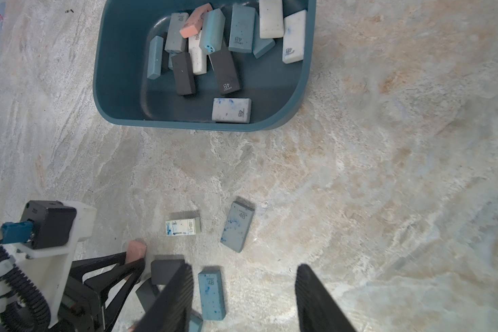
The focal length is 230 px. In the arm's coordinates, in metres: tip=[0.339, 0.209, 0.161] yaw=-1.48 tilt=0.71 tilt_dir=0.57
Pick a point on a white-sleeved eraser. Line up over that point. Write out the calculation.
White-sleeved eraser: at (270, 3)
Where the gripper would land: (301, 223)
Error right in the picture ≈ -0.021 m
Error up in the picture ≈ 0.212 m
Picture right, in the arm's axes = (cos(yaw), sin(yaw)) = (cos(-1.48), sin(-1.48)) = (0.091, -0.996)
Picture up, in the arm's axes = (-sin(yaw), cos(yaw)) = (0.996, 0.091)
Move = error right · picture right + error up · picture up = -0.021 · (0.091, -0.996) + 0.212 · (0.996, 0.091) = (0.209, 0.040) m
New position = tip + move = (0.339, 0.209) + (0.209, 0.040) = (0.548, 0.249) m
Distance to move = √(0.209² + 0.040²) = 0.213 m
Lined up already (within 0.02 m)? 0.213 ≥ 0.02, so no
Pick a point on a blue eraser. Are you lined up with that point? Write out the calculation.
Blue eraser: at (211, 294)
Where the gripper would land: (301, 223)
Error right in the picture ≈ -0.096 m
Error up in the picture ≈ -0.075 m
Picture right, in the arm's axes = (cos(yaw), sin(yaw)) = (cos(-1.48), sin(-1.48)) = (0.091, -0.996)
Picture up, in the arm's axes = (-sin(yaw), cos(yaw)) = (0.996, 0.091)
Move = error right · picture right + error up · picture up = -0.096 · (0.091, -0.996) + (-0.075) · (0.996, 0.091) = (-0.083, 0.089) m
New position = tip + move = (0.339, 0.209) + (-0.083, 0.089) = (0.256, 0.298) m
Distance to move = √((-0.083)² + 0.089²) = 0.122 m
Lined up (within 0.02 m)? 0.122 ≥ 0.02, so no
